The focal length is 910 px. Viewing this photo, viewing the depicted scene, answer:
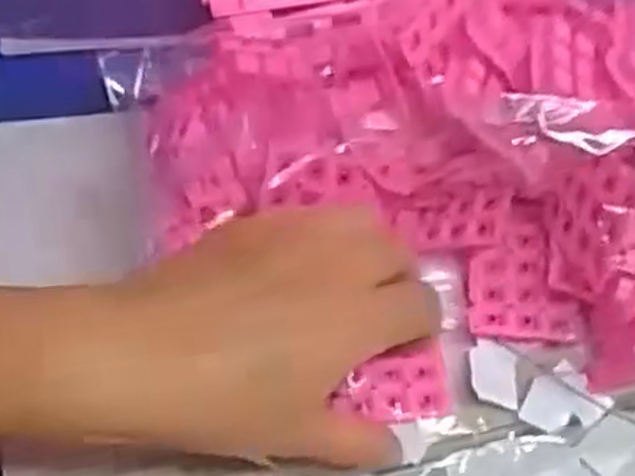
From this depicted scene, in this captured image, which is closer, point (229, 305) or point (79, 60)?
point (229, 305)

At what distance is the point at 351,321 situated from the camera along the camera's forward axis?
333 mm

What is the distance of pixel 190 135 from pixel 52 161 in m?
0.287

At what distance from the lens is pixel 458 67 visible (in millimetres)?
402

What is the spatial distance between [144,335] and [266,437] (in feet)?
0.195

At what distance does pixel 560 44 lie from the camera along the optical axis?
388 millimetres

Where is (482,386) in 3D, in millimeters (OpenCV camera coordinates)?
(72, 65, 389)

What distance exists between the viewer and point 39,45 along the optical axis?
0.508m

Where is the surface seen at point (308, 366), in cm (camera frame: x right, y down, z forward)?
(-0.3, 4.6, 32.5)

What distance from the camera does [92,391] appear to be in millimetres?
303

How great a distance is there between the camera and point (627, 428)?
0.394 meters

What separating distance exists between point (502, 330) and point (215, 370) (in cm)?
14.3

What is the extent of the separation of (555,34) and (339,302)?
0.151 meters

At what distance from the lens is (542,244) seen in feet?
1.373

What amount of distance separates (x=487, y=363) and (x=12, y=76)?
29.3cm

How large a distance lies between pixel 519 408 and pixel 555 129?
0.120 metres

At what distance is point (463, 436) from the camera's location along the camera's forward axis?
0.386 metres

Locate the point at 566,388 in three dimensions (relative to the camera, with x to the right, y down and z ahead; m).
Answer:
(0.109, 0.066, 0.390)

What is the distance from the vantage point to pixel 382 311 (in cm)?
34.4
